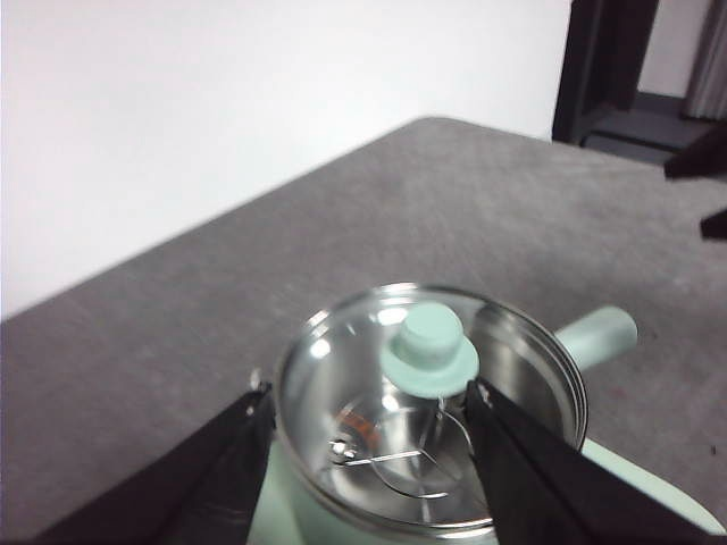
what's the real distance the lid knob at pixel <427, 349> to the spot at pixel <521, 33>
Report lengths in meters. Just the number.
1.091
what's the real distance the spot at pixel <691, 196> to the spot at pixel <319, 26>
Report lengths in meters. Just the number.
0.556
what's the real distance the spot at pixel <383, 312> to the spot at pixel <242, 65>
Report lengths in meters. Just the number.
0.475
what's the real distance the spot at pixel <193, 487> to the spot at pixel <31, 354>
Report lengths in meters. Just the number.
0.525
